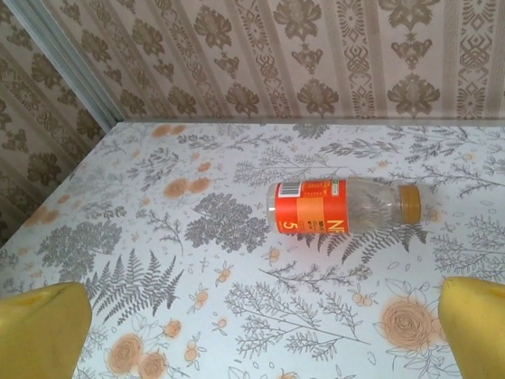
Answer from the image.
lateral correction for the label at x=308, y=206:
right
forward distance from the jaw tips along the gripper's axis to the label at x=308, y=206:
24.5 cm
